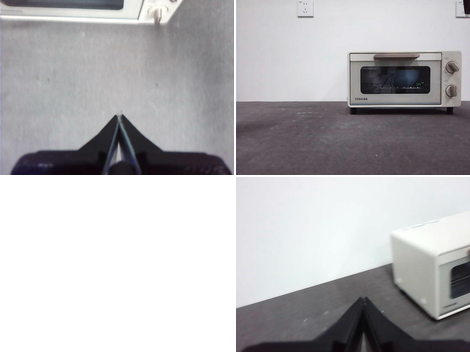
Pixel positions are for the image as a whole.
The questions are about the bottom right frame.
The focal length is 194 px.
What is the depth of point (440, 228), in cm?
53.0
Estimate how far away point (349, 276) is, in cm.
80.0
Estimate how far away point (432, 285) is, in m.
0.444
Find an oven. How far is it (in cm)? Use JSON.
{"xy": [437, 259], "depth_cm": 40.5}
